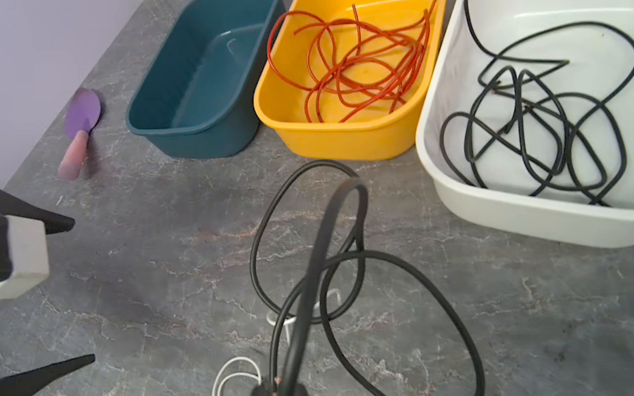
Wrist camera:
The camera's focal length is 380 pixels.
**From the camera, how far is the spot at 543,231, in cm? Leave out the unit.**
26.9

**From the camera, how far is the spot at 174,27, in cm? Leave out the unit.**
49.7

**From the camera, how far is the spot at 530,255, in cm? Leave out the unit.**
28.7

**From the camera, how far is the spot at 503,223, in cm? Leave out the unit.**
27.8

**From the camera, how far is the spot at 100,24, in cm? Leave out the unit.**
72.6

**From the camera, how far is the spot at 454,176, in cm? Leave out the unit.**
32.4

